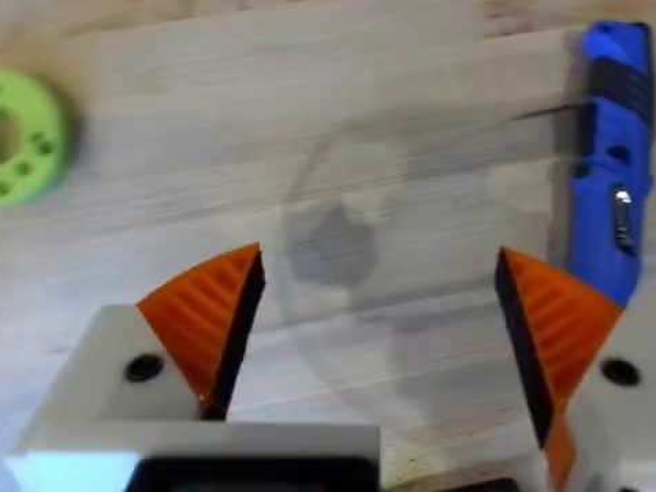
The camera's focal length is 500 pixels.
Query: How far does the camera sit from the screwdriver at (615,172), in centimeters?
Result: Roughly 32.1 centimeters.
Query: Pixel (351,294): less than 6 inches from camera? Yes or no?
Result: No.
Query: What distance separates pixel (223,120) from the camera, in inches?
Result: Roughly 14.4 inches.
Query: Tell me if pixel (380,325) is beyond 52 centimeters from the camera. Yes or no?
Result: No.
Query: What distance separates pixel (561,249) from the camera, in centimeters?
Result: Roughly 36.7 centimeters.
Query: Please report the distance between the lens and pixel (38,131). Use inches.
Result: Roughly 13.8 inches.
